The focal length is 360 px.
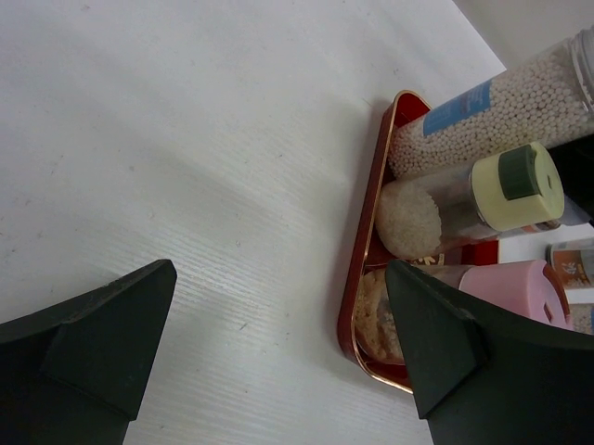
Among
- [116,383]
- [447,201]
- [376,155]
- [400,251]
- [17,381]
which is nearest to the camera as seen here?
[17,381]

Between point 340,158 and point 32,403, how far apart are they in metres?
0.23

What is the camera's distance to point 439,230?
0.24m

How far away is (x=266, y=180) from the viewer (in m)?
0.23

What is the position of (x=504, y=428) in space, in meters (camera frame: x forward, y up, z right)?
(0.070, -0.039, 0.042)

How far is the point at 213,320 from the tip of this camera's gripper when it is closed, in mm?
58

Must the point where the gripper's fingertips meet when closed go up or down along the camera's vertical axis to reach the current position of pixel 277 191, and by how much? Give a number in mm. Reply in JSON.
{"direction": "up", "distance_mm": 39}

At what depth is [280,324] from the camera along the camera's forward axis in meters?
0.21

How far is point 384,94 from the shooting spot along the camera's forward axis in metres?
0.32

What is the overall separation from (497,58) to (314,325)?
507 millimetres

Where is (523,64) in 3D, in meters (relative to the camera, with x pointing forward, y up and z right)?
(0.222, 0.101, 0.145)

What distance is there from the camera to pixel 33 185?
152 mm

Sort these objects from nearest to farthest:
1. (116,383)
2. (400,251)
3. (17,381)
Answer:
(17,381) → (116,383) → (400,251)

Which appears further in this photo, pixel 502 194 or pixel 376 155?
pixel 376 155

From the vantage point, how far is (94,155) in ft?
0.55

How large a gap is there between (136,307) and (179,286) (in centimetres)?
6.3

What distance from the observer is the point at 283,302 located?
212 mm

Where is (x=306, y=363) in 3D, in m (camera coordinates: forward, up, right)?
(0.212, -0.080, 0.010)

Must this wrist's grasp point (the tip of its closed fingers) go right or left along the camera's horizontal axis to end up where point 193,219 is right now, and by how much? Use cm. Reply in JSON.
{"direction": "left", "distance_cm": 4.6}

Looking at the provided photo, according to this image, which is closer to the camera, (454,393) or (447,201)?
(454,393)

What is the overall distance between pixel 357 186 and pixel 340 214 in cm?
3.2

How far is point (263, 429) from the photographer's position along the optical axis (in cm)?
18.8

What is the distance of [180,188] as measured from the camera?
0.19 m

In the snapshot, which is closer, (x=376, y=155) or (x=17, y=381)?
(x=17, y=381)

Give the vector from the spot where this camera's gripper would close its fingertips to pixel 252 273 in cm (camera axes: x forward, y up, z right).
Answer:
(5.5, -0.9, -1.6)

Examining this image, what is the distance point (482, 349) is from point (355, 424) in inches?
7.02

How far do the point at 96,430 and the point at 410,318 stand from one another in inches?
3.79
